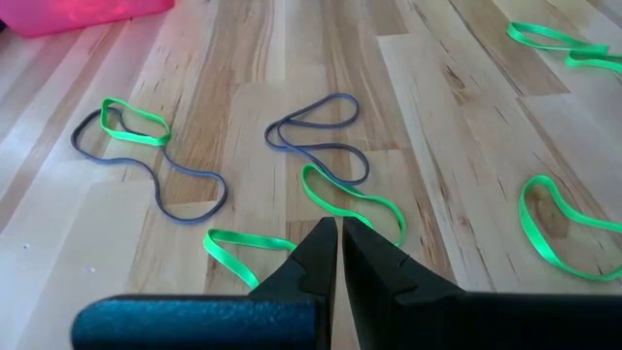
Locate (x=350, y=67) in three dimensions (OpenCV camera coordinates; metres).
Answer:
(0.032, -0.096, 0.274)

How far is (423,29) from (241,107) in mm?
193

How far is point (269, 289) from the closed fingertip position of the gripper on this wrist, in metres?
0.054

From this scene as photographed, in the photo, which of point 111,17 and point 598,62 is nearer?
point 598,62

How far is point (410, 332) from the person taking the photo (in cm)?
5.2

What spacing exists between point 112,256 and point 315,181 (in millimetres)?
127

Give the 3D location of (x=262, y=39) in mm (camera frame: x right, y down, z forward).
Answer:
(-50, -136, 310)

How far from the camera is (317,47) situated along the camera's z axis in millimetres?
296

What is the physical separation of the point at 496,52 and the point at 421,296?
11.52 inches

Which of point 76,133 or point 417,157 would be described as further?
point 76,133

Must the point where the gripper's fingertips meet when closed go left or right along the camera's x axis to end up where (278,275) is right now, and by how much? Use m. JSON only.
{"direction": "left", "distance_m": 0.017}

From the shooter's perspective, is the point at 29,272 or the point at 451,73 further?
the point at 451,73

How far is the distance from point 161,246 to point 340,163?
121mm

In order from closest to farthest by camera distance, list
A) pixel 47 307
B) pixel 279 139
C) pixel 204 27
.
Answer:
pixel 47 307 → pixel 279 139 → pixel 204 27

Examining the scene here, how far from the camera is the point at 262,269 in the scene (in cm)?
17.0

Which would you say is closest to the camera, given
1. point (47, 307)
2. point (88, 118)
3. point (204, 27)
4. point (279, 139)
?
point (47, 307)

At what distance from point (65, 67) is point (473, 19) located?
401 mm

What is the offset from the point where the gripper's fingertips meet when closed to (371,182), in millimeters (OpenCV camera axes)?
(27, -16, 91)

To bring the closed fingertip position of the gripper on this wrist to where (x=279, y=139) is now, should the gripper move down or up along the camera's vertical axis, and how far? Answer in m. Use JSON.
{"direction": "up", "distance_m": 0.046}

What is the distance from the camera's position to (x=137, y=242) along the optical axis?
18.5 centimetres

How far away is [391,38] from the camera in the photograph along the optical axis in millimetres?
297

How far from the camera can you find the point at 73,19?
333mm

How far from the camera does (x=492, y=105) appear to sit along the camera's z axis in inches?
9.28

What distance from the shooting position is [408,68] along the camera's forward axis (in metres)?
0.268

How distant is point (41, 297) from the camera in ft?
0.551

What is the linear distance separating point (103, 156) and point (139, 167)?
34mm

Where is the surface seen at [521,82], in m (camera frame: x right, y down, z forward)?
(0.167, -0.076, 0.249)
